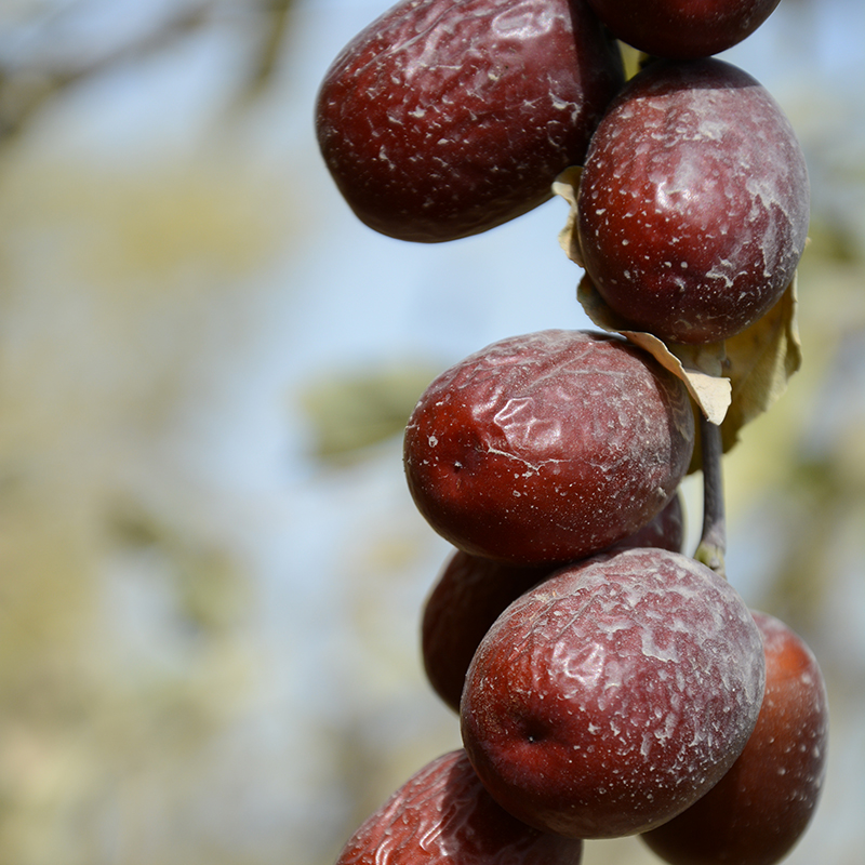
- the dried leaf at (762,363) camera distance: 6.2 inches
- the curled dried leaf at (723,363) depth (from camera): 6.1 inches
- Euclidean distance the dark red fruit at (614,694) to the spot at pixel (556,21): 2.7 inches
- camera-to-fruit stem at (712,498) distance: 5.8 inches
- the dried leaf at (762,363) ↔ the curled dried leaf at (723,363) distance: 0.2 inches
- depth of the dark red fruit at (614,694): 5.1 inches
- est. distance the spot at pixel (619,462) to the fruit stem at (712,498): 0.6 inches
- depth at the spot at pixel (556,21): 5.8 inches
